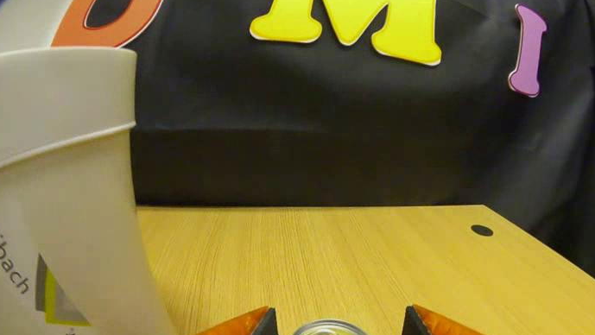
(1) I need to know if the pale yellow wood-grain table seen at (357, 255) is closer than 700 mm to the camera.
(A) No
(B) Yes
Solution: (B)
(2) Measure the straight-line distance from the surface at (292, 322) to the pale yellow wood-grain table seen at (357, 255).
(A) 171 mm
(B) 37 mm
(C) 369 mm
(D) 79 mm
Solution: (A)
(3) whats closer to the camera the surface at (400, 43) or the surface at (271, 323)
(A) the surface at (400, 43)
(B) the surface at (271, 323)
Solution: (B)
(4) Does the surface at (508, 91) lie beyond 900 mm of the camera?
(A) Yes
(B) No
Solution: (B)
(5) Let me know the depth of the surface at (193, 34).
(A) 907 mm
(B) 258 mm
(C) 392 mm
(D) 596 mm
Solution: (C)
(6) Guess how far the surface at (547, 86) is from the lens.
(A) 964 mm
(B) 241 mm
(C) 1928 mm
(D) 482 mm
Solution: (D)
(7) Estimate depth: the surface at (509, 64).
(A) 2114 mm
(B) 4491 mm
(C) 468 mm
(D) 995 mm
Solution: (C)
